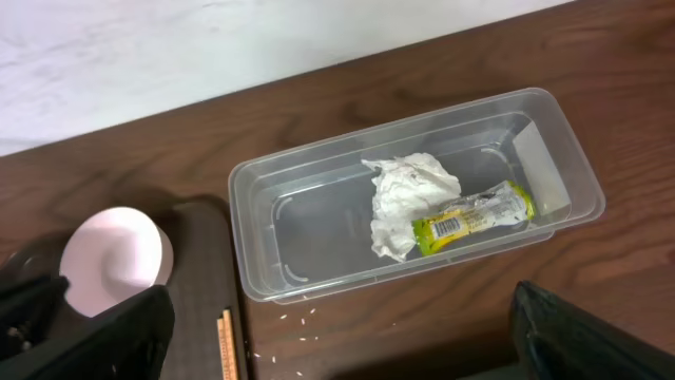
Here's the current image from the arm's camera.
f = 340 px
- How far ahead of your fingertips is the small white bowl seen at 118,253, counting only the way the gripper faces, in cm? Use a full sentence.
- Only counting the approach direction, the small white bowl seen at 118,253 is forward of the fingertip plane by 26.9 cm.
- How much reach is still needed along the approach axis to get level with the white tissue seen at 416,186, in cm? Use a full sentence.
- Along where the gripper points, the separation between its tips and the white tissue seen at 416,186 is 27.4 cm.
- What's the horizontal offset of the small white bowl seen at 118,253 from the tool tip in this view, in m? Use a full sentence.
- Lining my fingers up with the small white bowl seen at 118,253 takes a sideways move of 0.264 m left.
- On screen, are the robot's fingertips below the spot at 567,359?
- No.
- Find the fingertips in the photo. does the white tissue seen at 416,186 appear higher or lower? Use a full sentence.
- In the photo, the white tissue seen at 416,186 appears higher than the fingertips.
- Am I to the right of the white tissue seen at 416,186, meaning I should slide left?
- No
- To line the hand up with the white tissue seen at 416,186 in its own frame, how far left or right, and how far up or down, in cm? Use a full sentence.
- Aligning the claw with the white tissue seen at 416,186 in the gripper's own frame takes 8.8 cm right and 8.4 cm down.
